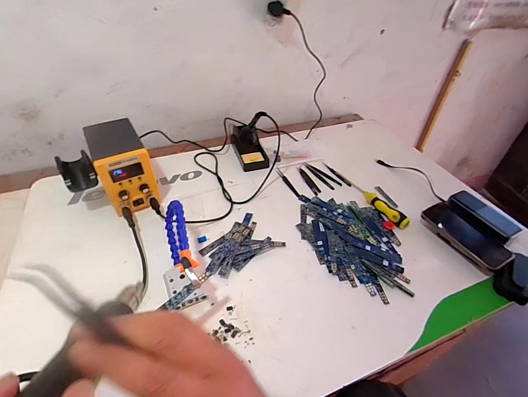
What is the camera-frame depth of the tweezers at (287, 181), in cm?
69.1
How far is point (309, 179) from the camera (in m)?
0.701
